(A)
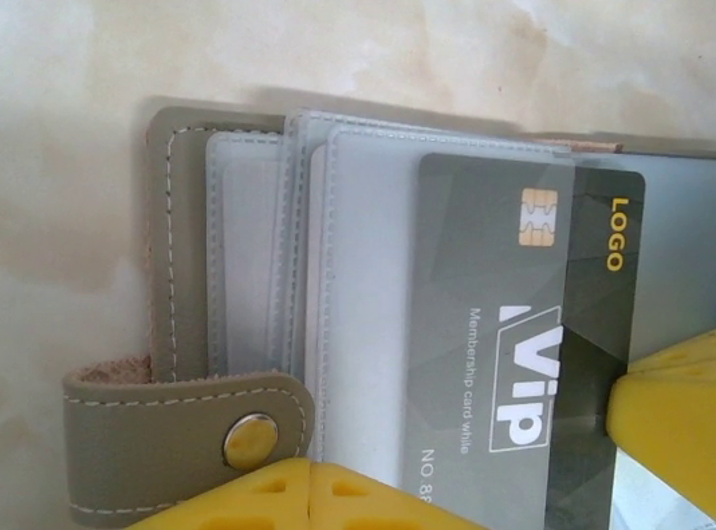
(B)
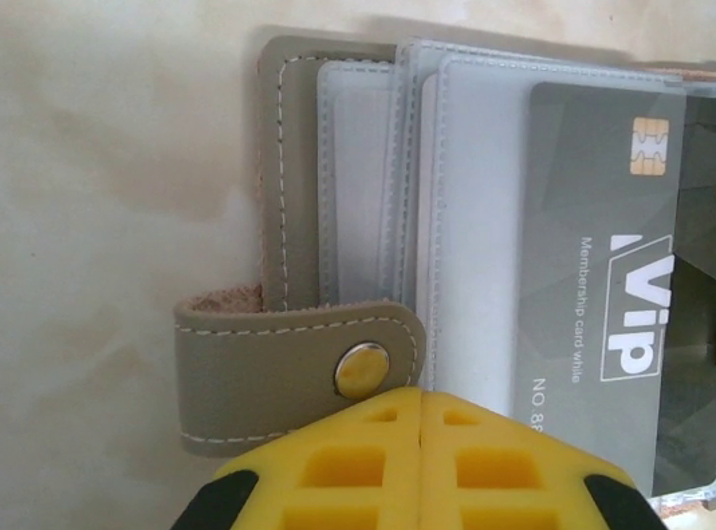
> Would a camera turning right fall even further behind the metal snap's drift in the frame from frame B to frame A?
yes
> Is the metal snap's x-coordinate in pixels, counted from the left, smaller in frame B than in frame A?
no
